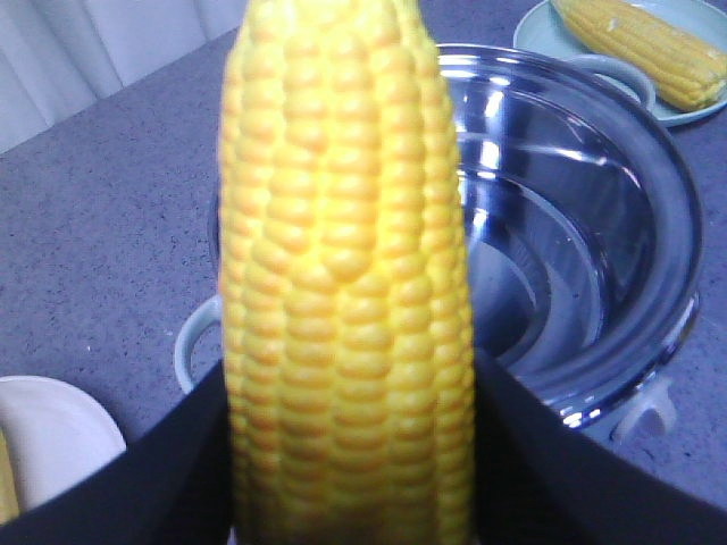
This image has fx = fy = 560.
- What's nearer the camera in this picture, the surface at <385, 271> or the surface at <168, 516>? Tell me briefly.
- The surface at <168, 516> is the nearer one.
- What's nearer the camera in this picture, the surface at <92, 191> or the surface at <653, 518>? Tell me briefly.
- The surface at <653, 518> is the nearer one.
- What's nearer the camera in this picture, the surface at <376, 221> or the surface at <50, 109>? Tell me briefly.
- The surface at <376, 221> is the nearer one.
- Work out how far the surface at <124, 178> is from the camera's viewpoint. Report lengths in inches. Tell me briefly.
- I'd say 20.0 inches.
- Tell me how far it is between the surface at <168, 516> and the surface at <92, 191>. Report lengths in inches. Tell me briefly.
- roughly 19.4 inches
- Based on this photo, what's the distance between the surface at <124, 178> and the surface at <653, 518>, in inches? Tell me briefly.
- Roughly 20.2 inches.
